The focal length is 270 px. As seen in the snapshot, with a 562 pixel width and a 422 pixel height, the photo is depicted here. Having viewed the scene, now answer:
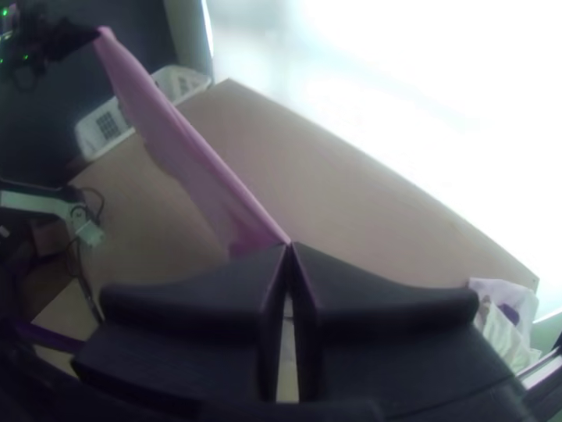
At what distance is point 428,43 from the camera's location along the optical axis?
45.4cm

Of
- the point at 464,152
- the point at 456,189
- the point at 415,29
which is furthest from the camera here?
the point at 456,189

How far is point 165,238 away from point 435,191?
75.6 cm

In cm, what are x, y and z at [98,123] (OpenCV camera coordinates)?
(-82.7, -36.1, 95.4)

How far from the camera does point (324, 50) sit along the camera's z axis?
69.3 cm

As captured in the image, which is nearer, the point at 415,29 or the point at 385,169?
the point at 415,29

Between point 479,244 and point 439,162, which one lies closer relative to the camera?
point 479,244

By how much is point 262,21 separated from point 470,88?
722 millimetres

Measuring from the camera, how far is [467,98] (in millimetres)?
471

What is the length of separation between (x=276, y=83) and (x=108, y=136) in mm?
804

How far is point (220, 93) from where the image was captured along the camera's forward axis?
0.860 metres

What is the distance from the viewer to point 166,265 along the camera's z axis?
0.533m

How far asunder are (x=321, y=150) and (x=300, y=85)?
1.125 feet

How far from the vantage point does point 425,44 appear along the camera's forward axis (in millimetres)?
460

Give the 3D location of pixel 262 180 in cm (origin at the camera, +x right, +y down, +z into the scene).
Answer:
(-4.4, -7.4, 64.2)

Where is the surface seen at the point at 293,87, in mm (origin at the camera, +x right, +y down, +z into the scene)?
(42, -452, 909)

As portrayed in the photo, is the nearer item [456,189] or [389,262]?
[389,262]

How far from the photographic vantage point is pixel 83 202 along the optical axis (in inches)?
20.18

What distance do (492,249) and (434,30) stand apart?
0.528m

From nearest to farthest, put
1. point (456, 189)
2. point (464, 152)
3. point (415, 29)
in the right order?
point (415, 29) → point (464, 152) → point (456, 189)

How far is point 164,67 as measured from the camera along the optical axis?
1.040 m

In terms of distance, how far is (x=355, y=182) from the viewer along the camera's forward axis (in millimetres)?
622

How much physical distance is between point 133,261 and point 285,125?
54.4 cm
